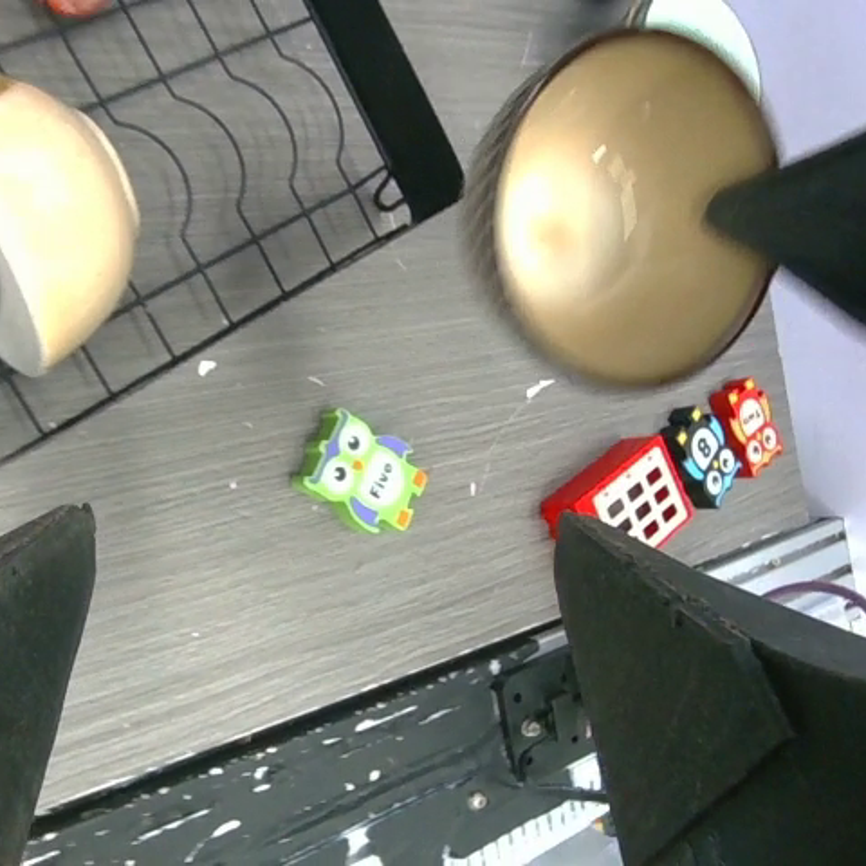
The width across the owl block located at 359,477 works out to 6.6 cm.
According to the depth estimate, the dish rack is 42.1 cm from the camera.
